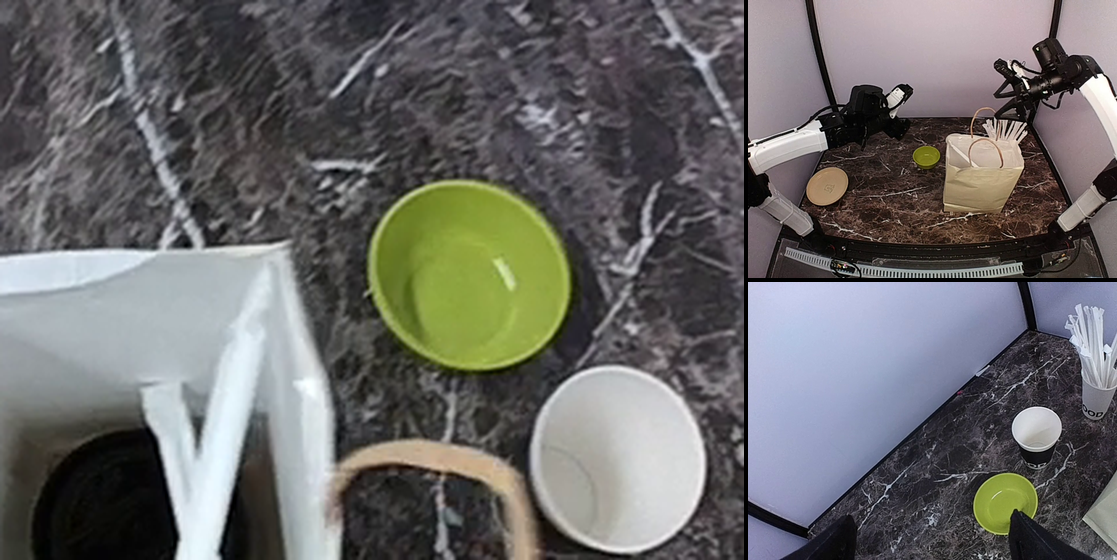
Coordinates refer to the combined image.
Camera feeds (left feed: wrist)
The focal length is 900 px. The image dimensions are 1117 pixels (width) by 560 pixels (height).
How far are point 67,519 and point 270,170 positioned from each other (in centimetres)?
28.4

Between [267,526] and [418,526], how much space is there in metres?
0.131

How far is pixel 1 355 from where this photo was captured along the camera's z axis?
11.20 inches

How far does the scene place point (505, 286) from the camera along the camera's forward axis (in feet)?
1.744

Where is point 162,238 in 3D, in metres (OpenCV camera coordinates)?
(-0.124, -0.024, 0.527)

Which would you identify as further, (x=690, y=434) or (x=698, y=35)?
(x=698, y=35)

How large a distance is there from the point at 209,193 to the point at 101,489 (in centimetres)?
24.5

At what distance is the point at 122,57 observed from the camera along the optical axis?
1.887 feet

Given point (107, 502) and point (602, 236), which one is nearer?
point (107, 502)

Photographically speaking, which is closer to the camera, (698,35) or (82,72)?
(82,72)

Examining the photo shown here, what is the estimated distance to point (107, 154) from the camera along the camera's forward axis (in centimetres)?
54.4

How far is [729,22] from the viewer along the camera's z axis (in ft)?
2.251

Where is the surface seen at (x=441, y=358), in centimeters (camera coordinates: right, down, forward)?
(3.6, 4.1, 47.1)

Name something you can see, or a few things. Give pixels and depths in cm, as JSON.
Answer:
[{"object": "green bowl", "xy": [470, 275], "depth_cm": 53.6}]

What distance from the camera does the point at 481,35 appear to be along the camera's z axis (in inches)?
24.84

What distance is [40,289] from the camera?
23.5 centimetres

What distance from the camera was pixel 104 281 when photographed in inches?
9.40

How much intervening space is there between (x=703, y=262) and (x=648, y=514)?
0.234m
